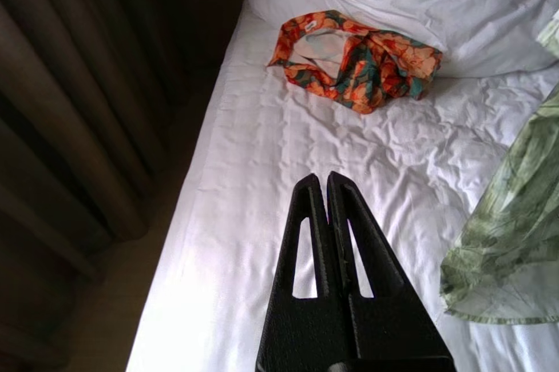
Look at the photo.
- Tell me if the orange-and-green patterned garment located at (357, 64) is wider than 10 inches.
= no
